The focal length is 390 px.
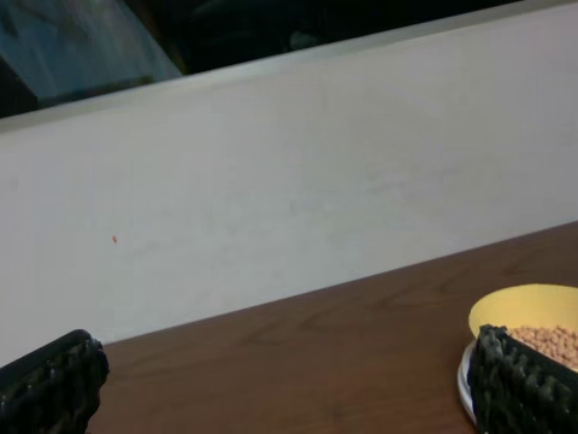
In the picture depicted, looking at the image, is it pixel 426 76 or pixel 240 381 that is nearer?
pixel 240 381

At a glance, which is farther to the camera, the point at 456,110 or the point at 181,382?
the point at 456,110

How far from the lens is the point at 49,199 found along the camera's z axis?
572 mm

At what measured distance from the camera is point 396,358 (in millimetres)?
439

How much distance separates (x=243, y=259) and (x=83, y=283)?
249 millimetres

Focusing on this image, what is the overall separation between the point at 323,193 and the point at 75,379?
547 mm

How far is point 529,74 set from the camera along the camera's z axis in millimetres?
617

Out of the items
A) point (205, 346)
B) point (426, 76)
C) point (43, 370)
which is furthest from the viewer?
point (426, 76)

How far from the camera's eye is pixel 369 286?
62.3cm

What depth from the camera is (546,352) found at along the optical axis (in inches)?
13.05

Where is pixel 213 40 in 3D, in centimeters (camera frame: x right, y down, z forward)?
(-11.2, -26.2, 58.0)

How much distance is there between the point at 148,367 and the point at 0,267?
0.280 m

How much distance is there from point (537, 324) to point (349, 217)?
12.41 inches

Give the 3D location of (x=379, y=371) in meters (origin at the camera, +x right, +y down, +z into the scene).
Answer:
(0.099, 0.169, 0.425)

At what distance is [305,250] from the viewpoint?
0.633m

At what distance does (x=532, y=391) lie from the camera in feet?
0.241

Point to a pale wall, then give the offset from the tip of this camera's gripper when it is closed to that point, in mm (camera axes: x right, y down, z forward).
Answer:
(384, 181), offset (153, -91, 529)

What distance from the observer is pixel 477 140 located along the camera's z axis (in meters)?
0.629
